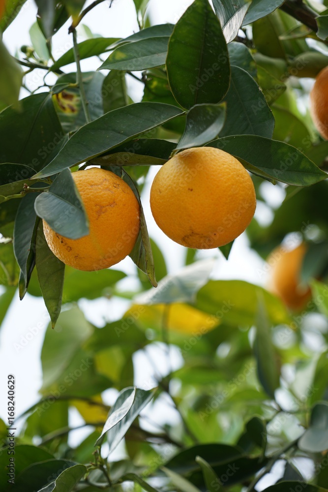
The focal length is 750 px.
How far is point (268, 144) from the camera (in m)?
0.497
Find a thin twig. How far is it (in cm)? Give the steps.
Pixel: (80, 78)
Opposite edges: (73, 30), (87, 122)
Size in pixels = √((87 - 73)² + (122 - 30)²) = 93 px
Actual size ≈ 6.8 cm
Depth = focal length × actual size / size in pixels = 750 × 6.8 / 93 = 54.8 cm
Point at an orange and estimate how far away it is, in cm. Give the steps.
Pixel: (202, 198)
Opposite edges: (150, 197), (255, 198)
Size in pixels = √((255 - 150)² + (198 - 197)²) = 105 px
Actual size ≈ 6.8 cm
Depth = focal length × actual size / size in pixels = 750 × 6.8 / 105 = 48.6 cm
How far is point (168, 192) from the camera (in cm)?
48.2
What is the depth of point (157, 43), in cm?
52.6
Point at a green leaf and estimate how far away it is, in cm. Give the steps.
Pixel: (110, 133)
Opposite edges: (35, 176), (174, 106)
Size in pixels = √((174 - 35)² + (176 - 106)²) = 156 px
Actual size ≈ 10.1 cm
Depth = focal length × actual size / size in pixels = 750 × 10.1 / 156 = 48.6 cm
